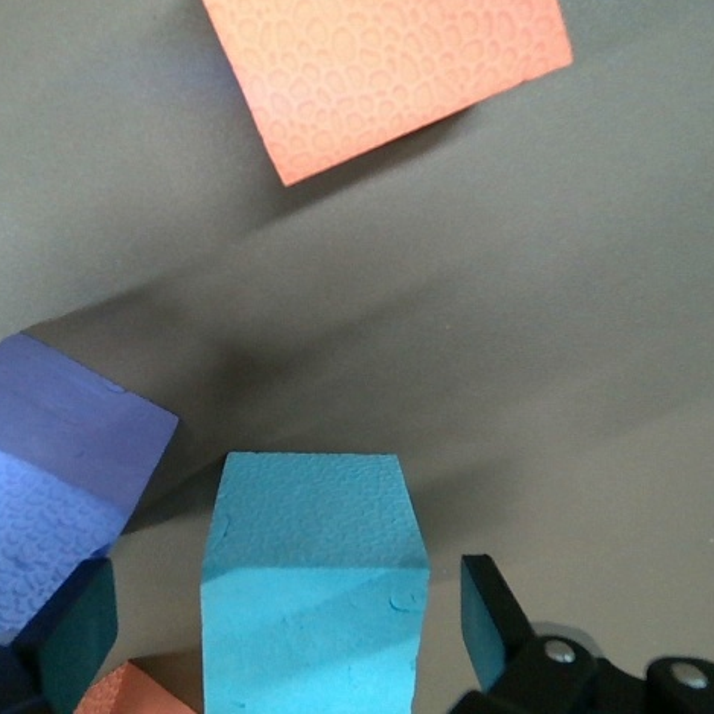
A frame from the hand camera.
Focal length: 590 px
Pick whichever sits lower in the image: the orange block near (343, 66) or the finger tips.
The finger tips

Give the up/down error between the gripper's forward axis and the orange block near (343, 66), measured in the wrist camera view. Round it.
Up by 0.12 meters

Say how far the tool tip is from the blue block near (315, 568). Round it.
0.02 meters

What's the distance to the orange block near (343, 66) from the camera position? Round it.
0.11 meters

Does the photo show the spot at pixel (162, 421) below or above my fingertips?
Above

